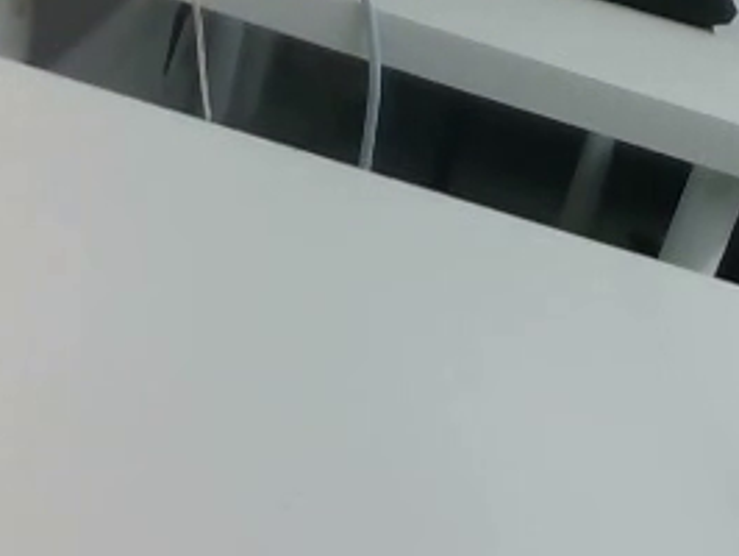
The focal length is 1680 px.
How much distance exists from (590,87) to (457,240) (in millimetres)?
172

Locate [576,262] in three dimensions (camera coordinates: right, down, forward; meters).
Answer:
(0.069, -0.005, 0.559)

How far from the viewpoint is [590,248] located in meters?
0.571

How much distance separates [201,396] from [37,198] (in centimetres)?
9.4

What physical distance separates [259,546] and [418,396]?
0.084 metres

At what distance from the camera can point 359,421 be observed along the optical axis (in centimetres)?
45.9

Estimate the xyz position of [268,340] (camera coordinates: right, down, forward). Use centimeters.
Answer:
(-2.8, 1.8, 47.9)

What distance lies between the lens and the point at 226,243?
1.685 feet

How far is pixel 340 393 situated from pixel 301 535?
2.39 inches

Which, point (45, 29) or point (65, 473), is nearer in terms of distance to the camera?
point (65, 473)

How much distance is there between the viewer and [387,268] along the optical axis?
52.7 cm

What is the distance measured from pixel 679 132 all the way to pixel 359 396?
0.286 metres

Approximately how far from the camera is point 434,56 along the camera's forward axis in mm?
689

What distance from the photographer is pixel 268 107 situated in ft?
2.410

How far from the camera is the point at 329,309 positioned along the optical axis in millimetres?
500

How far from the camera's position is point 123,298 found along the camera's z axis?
18.78 inches

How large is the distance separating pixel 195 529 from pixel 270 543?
0.059 feet

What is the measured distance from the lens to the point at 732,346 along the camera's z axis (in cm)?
54.1

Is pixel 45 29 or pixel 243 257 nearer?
pixel 243 257

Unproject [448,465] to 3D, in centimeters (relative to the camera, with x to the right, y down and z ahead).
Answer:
(2.1, 5.1, 45.3)
